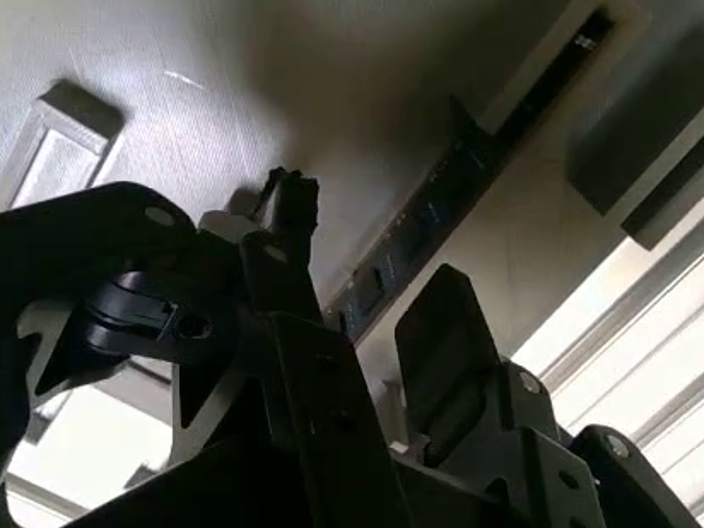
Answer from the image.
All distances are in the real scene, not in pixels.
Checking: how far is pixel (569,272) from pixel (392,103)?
About 6.7 centimetres

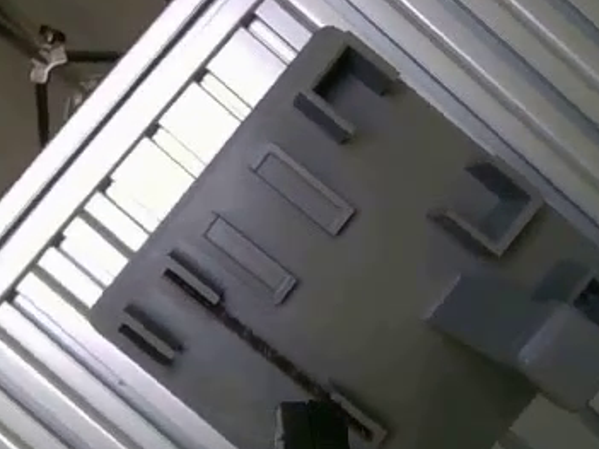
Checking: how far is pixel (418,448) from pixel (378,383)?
About 4.2 centimetres

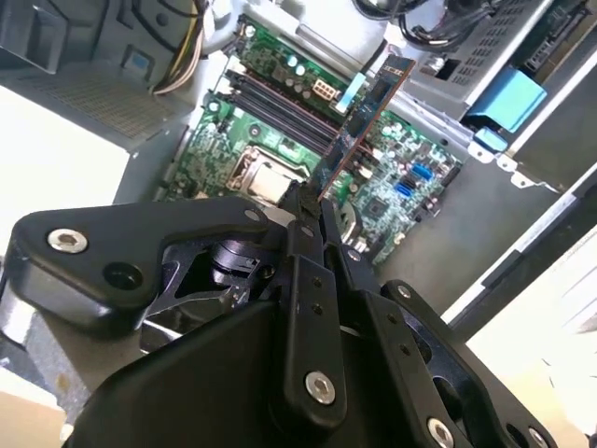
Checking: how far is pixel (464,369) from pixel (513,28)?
About 20.4 centimetres

